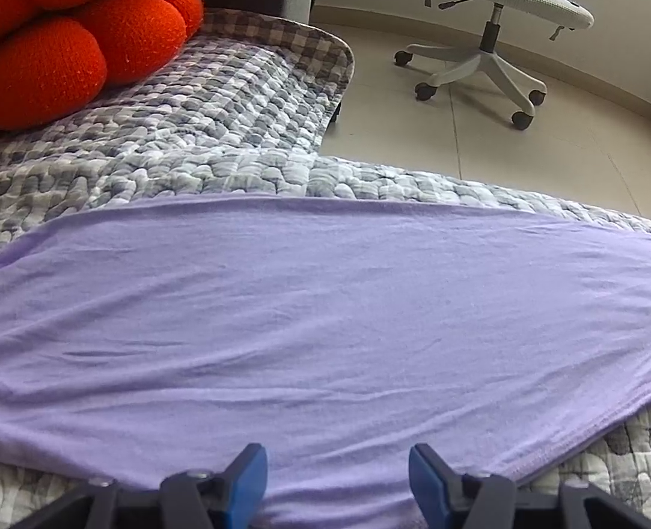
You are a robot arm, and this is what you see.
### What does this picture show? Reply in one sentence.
A piece of purple fabric lies spread over a grey and white checked quilted cover in front of two gripper fingers, with a plump red-orange object at the upper left and a wheeled chair on the tiled floor behind.

### How far off is the spot at pixel (437,424) from whoever took this picture?
Maybe 173 millimetres.

### Work out how far the spot at pixel (154,211) is from the camera's viewpoint.
About 244 millimetres.

### I'd like to know which is nearer the camera: the spot at pixel (319,240) or the spot at pixel (235,6).
Pretty sure it's the spot at pixel (319,240).

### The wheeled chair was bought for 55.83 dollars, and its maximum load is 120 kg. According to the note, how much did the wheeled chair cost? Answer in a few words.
55.83 dollars

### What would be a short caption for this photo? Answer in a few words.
Purple cloth on a checked quilt

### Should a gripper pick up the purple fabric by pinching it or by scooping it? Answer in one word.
Pinching

### What is the distance between the camera and the lilac garment located at (316,309)?
I'd estimate 209 millimetres.

